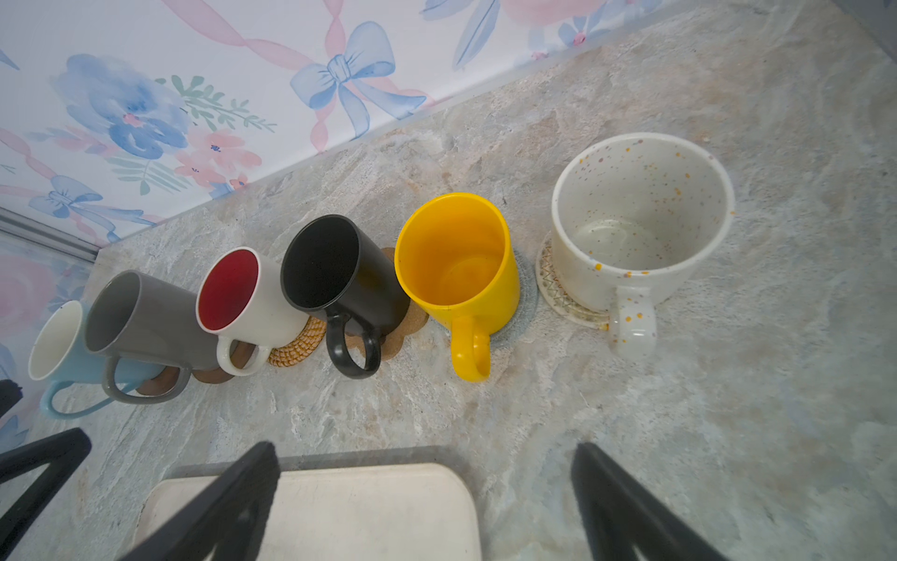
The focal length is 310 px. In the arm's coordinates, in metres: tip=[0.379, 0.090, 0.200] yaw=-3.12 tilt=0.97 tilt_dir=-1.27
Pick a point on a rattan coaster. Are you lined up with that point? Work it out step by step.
Rattan coaster: pixel (288, 355)
Where the gripper would land if it went straight down: (507, 449)
Offset right in the picture ≈ -0.236 m
Offset up in the picture ≈ 0.090 m
Picture right, in the arm's axes = (cos(yaw), sin(yaw)) = (cos(-3.12), sin(-3.12)) = (-1.000, -0.022)
Picture up, in the arm's axes = (-sin(yaw), cos(yaw)) = (0.022, -1.000)
Move = offset right * picture right + offset up * picture up = -0.236 * (-1.000, -0.022) + 0.090 * (0.022, -1.000) = (0.238, -0.085) m
New position = tip + move = (0.379, 0.090) + (0.238, -0.085) = (0.617, 0.005) m
Length of the move = sqrt(0.238^2 + (-0.085)^2) = 0.253 m
Lined up (within 0.02 m)? 0.253 >= 0.02, so no
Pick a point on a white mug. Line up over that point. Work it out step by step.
White mug: pixel (643, 201)
Where the gripper would land if it went straight down: (507, 449)
Offset right in the picture ≈ 0.125 m
Offset up in the picture ≈ 0.155 m
Picture right, in the arm's axes = (cos(yaw), sin(yaw)) = (cos(-3.12), sin(-3.12)) = (-1.000, -0.022)
Picture up, in the arm's axes = (-sin(yaw), cos(yaw)) = (0.022, -1.000)
Move = offset right * picture right + offset up * picture up = 0.125 * (-1.000, -0.022) + 0.155 * (0.022, -1.000) = (-0.122, -0.158) m
New position = tip + move = (0.379, 0.090) + (-0.122, -0.158) = (0.257, -0.068) m
Length of the move = sqrt((-0.122)^2 + (-0.158)^2) = 0.200 m
Lined up before the move (within 0.02 m)? 0.200 >= 0.02, so no
